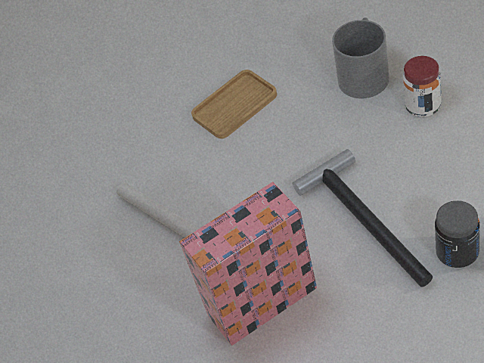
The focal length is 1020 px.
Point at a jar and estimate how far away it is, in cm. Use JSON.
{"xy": [457, 234], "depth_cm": 148.3}
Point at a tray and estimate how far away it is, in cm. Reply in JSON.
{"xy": [234, 103], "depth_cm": 184.2}
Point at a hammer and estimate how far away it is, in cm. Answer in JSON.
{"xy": [361, 212], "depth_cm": 161.9}
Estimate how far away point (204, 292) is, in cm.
147.6
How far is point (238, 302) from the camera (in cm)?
147.5
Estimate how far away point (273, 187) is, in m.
1.451
